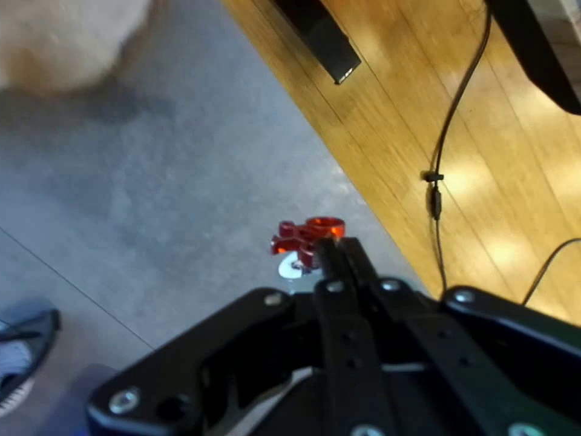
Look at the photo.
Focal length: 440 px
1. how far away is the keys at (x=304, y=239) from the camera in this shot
17.8 cm
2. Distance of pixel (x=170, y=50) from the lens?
30.1 cm
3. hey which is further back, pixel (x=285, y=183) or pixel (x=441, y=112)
pixel (x=441, y=112)
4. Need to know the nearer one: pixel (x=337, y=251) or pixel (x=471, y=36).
pixel (x=337, y=251)
